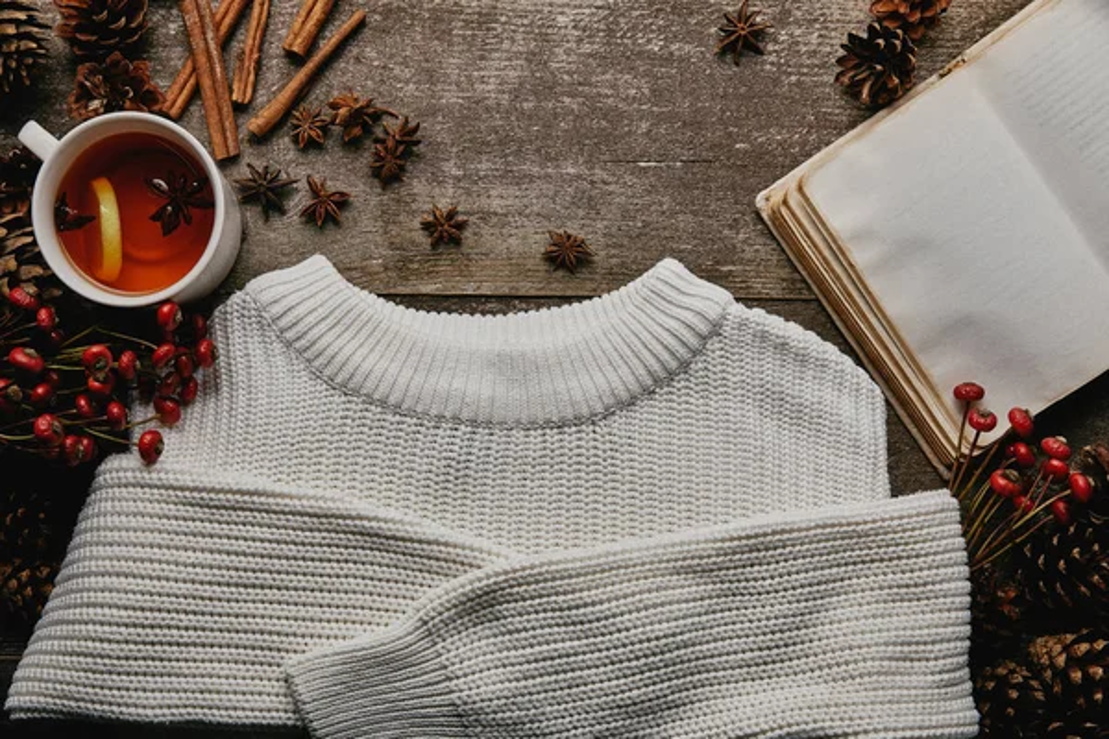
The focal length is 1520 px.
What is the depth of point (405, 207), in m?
0.759
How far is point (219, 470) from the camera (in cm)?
71.9
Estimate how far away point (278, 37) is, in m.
0.761
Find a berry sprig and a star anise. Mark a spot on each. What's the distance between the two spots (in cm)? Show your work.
Berry sprig: at (1011, 481), depth: about 71.8 cm
Star anise: at (355, 115), depth: about 75.3 cm
Offset across the image: about 36.3 cm
Depth offset = 75.3 - 71.8 = 3.5 cm
Distance = sqrt(offset across the image^2 + depth offset^2) = sqrt(36.3^2 + 3.5^2) = 36.5 cm
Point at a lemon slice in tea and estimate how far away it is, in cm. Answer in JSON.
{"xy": [108, 233], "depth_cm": 70.3}
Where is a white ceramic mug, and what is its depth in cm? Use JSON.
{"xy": [63, 161], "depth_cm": 69.5}
